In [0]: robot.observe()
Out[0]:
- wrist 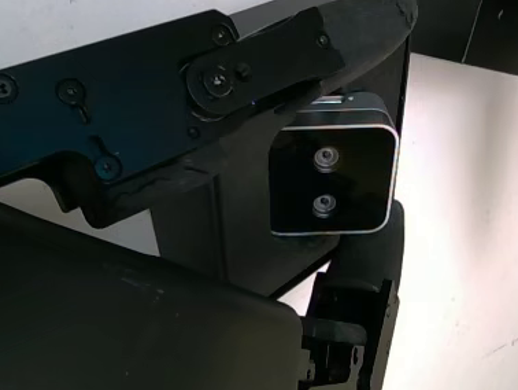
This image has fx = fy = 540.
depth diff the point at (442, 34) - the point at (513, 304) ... -258 millimeters
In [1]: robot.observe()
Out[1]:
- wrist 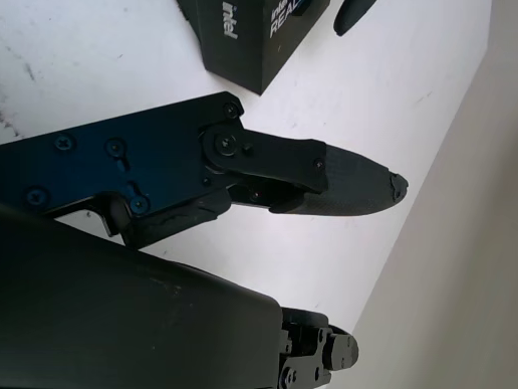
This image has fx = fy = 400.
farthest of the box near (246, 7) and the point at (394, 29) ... The point at (394, 29)
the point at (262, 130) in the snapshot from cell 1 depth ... 302 millimeters
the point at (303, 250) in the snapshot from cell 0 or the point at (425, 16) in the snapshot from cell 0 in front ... The point at (303, 250) in the snapshot from cell 0
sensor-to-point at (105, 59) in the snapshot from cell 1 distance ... 188 millimeters
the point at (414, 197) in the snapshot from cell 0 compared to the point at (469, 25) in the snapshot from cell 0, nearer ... The point at (469, 25) in the snapshot from cell 0
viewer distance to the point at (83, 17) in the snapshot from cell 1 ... 174 millimeters
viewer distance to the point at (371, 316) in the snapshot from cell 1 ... 801 millimeters
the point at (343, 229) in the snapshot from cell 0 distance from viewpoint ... 165 millimeters
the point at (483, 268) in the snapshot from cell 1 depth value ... 899 millimeters
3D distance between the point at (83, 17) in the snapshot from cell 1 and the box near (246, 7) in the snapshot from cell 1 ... 74 millimeters
